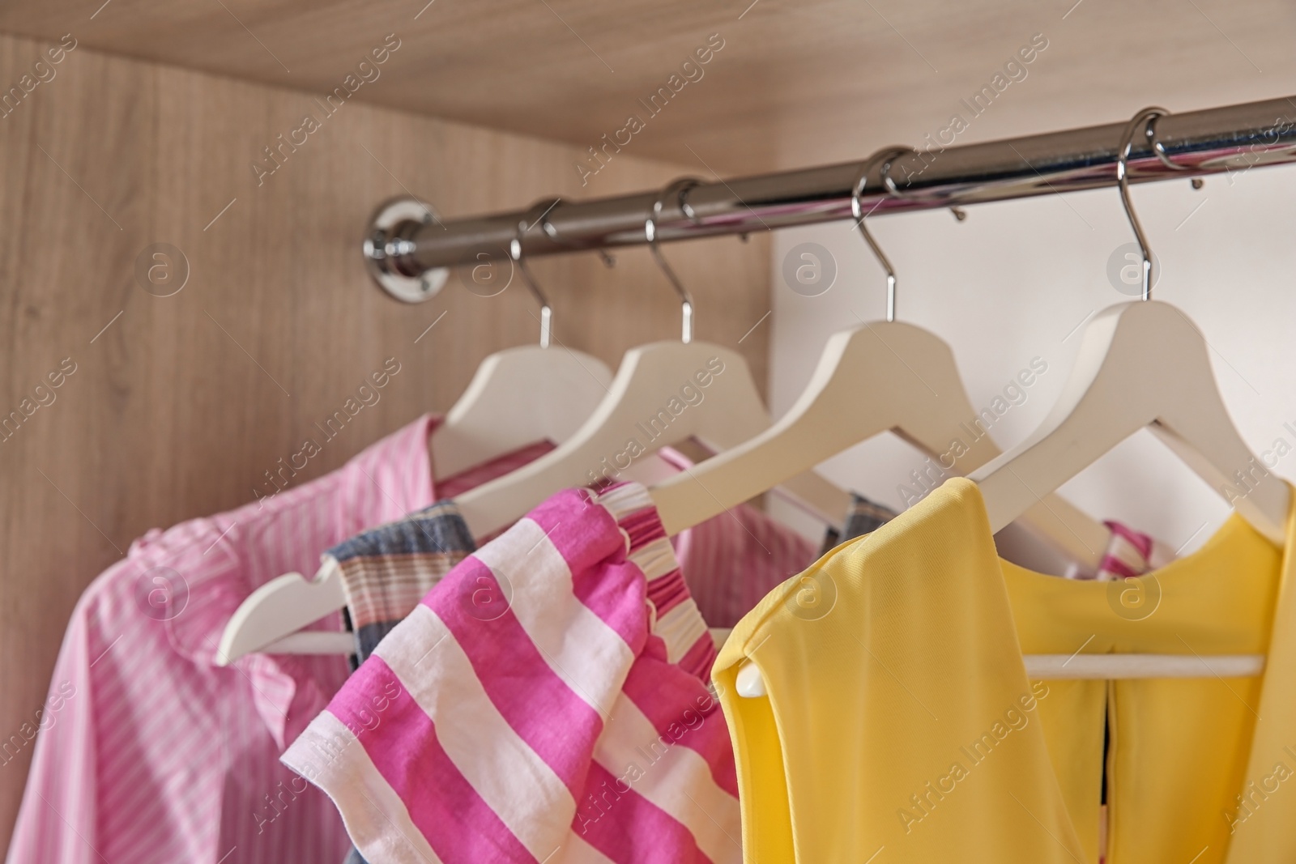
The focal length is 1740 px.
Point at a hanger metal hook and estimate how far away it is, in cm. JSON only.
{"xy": [1124, 179], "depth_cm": 71.7}
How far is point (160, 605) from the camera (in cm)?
79.9
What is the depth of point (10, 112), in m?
0.834
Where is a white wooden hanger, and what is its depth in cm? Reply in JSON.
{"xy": [1105, 414], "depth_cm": 73.1}
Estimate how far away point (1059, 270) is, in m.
0.985
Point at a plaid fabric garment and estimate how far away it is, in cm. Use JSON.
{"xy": [397, 569], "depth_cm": 73.7}
